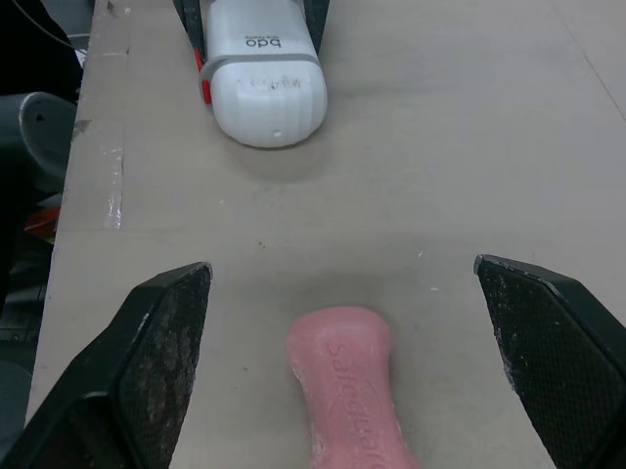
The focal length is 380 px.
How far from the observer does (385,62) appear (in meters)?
0.285

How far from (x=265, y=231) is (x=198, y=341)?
0.402 feet

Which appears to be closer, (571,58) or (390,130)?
(390,130)

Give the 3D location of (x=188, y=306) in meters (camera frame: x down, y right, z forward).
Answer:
(0.015, -0.027, 0.082)

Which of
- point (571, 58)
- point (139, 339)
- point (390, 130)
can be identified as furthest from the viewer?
point (571, 58)

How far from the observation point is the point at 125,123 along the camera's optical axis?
0.230 m

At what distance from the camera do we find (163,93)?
0.245 meters

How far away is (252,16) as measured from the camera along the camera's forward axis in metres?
0.227

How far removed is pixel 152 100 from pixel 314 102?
110 millimetres

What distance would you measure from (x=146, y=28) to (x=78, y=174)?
0.130 metres

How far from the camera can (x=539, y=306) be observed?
7.5cm

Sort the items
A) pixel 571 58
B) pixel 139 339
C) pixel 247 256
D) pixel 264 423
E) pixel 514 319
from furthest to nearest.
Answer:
pixel 571 58 → pixel 247 256 → pixel 264 423 → pixel 514 319 → pixel 139 339

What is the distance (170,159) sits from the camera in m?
0.222

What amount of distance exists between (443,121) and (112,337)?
0.840 ft

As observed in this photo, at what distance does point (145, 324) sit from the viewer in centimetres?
6.4

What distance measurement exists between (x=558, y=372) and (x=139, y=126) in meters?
0.239

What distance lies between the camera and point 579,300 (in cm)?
6.8

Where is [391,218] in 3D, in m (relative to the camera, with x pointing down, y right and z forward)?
(-0.010, 0.045, 0.221)

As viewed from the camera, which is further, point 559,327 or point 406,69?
point 406,69

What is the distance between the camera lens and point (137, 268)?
19.0 cm

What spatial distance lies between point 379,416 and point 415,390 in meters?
0.040

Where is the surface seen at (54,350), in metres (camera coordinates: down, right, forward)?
(0.052, -0.117, 0.170)

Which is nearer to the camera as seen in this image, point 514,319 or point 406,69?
point 514,319
